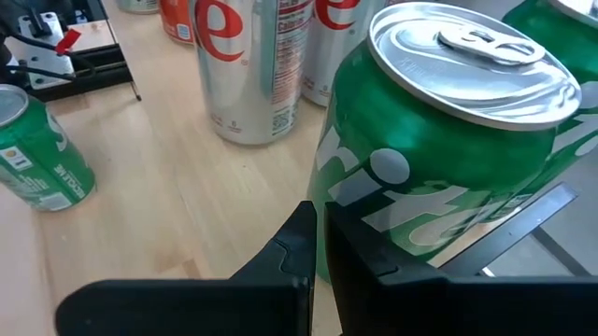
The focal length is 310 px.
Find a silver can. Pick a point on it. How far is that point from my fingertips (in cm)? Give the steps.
Where the fingertips would meet: pixel (327, 216), depth ≈ 10.9 cm
Silver can: pixel (249, 32), depth ≈ 14.4 cm
Ahead = object depth - fingertip depth = 14.4 - 10.9 = 3.5 cm
Right of the fingertips ≈ -3.3 cm
Down from the fingertips ≈ -8.1 cm
Straight-line distance = sqrt(ahead^2 + right^2 + down^2) = sqrt(3.5^2 + (-3.3)^2 + (-8.1)^2) = 9.4 cm
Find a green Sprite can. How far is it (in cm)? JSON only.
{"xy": [453, 98], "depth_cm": 7.1}
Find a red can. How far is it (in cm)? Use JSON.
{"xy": [181, 36], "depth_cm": 26.4}
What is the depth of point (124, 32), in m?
0.280
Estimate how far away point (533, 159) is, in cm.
7.7
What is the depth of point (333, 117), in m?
0.096
